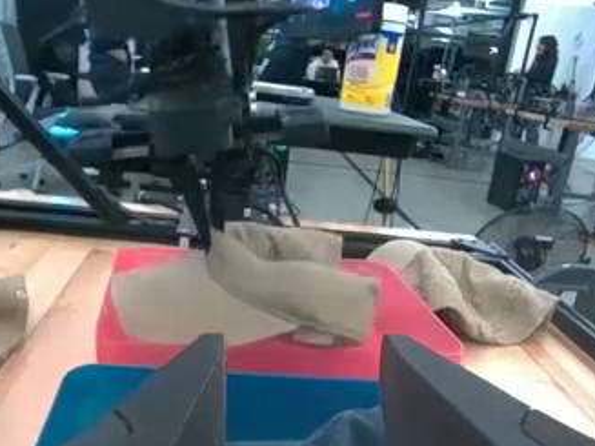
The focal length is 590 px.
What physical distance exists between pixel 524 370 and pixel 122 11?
45.6 cm

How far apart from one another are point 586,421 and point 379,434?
282 millimetres

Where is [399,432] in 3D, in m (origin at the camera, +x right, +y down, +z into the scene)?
(0.016, 0.033, 0.094)

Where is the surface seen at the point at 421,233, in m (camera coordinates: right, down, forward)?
(0.183, 0.018, 0.898)

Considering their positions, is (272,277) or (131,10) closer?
(131,10)

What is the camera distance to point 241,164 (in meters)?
0.424

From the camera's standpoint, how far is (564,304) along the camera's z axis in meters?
0.677

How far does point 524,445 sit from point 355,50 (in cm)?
116.3

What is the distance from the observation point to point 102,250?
0.707 metres

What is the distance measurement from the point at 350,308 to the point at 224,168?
132mm

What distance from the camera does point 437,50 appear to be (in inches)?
189.61

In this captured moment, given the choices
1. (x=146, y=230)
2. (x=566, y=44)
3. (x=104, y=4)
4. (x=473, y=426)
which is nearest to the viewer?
(x=473, y=426)

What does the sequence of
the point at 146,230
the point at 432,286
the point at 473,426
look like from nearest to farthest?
the point at 473,426
the point at 432,286
the point at 146,230

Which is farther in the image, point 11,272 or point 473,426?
point 11,272

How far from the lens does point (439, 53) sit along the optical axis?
4.812m

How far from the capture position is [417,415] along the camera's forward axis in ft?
0.288

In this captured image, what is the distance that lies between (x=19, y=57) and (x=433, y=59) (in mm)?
3072

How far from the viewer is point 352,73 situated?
1188 millimetres

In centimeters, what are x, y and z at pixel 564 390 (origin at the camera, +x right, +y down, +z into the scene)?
(23.4, 14.8, 52.6)

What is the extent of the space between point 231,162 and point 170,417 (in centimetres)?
35.9

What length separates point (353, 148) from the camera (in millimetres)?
1121

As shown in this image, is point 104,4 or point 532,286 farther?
point 532,286

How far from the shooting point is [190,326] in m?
0.398
